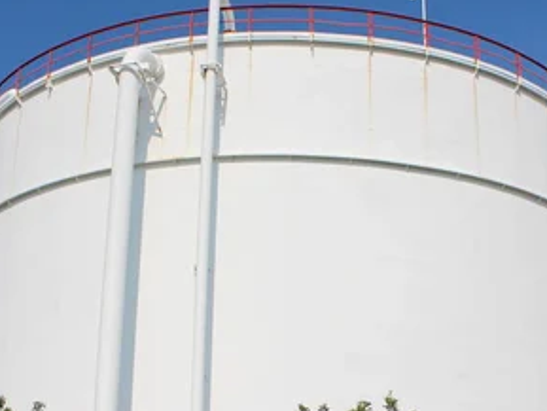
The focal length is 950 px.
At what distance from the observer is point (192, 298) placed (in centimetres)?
1535

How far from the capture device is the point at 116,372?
14660 mm

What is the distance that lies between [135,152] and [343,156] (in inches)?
140

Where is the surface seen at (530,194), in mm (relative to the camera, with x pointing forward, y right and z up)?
(17504, 4796, 217)

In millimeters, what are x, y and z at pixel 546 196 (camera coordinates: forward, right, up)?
(17873, 5190, 186)

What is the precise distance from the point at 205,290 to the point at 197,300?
0.19 m

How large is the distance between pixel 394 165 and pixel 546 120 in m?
4.25

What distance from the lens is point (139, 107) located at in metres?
16.7

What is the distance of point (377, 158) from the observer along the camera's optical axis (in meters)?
16.2

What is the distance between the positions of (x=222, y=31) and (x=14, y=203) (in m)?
5.15

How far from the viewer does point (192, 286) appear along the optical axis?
50.6 feet

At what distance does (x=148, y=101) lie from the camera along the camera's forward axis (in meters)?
16.9

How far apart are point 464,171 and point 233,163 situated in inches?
161

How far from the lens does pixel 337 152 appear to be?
16108 millimetres

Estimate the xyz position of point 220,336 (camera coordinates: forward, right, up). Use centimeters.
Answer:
(1507, -84, -208)

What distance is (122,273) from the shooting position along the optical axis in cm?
1526

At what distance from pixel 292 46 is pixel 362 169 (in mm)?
2583

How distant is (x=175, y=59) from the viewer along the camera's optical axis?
17197 millimetres
